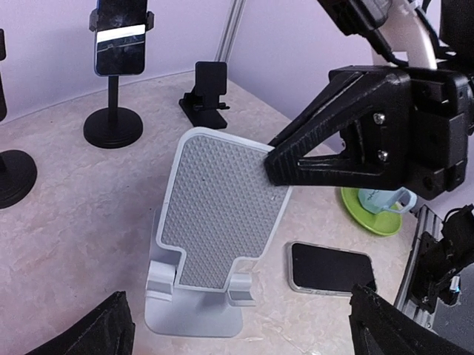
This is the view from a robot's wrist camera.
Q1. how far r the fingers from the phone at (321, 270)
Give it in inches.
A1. The phone at (321, 270) is 11.0 inches away.

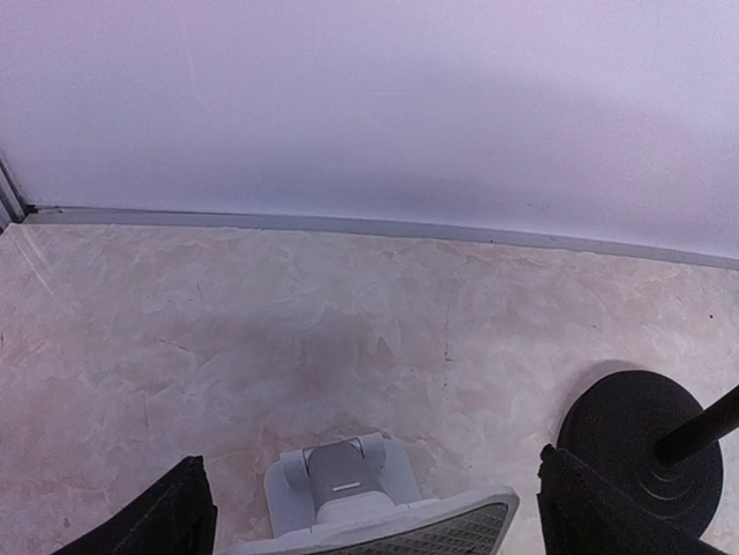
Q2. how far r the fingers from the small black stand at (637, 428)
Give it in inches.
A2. The small black stand at (637, 428) is 6.2 inches away.

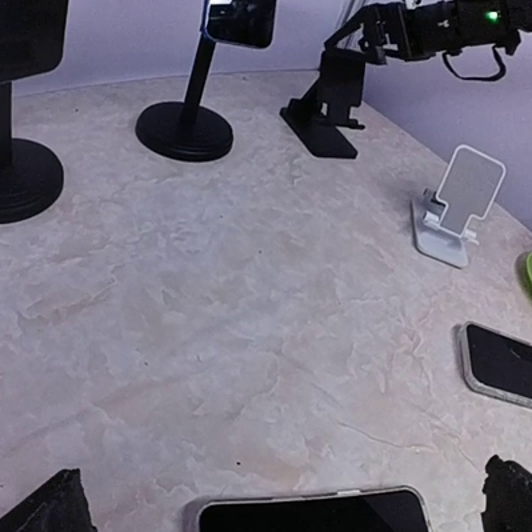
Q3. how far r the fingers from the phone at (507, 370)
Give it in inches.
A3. The phone at (507, 370) is 14.2 inches away.

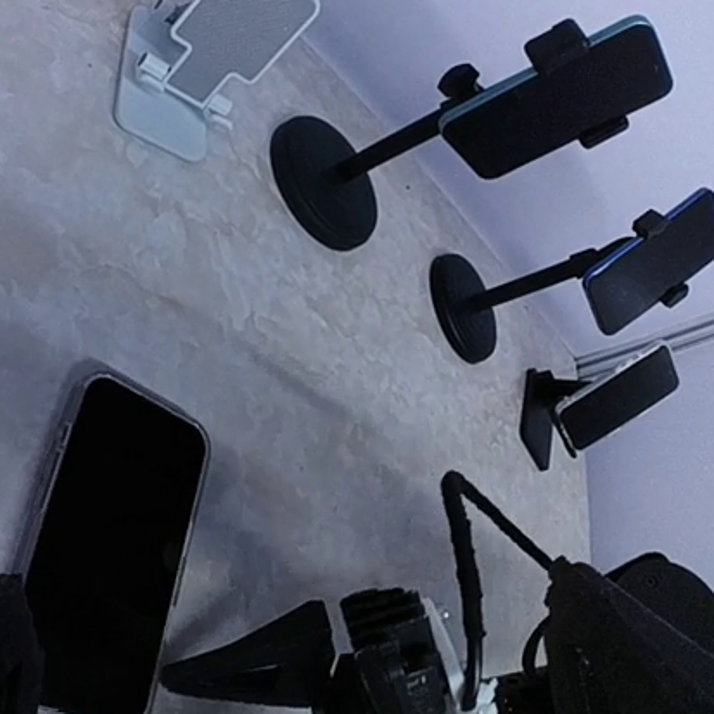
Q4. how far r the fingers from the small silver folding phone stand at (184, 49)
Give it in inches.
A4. The small silver folding phone stand at (184, 49) is 12.1 inches away.

